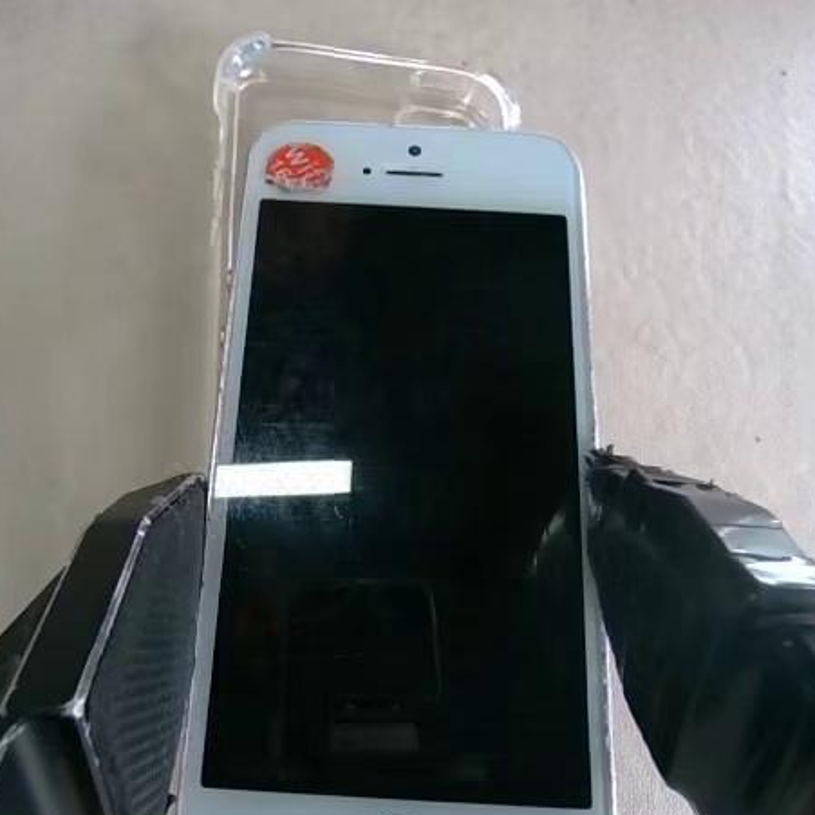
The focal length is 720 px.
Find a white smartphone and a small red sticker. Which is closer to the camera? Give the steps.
White smartphone: pixel (400, 705), depth: about 9.4 cm
Small red sticker: pixel (300, 163), depth: about 11.9 cm
Depths: 9.4 < 11.9
Closer: white smartphone
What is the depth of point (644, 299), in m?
0.15
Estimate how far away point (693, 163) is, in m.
0.16
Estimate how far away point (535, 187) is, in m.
0.12
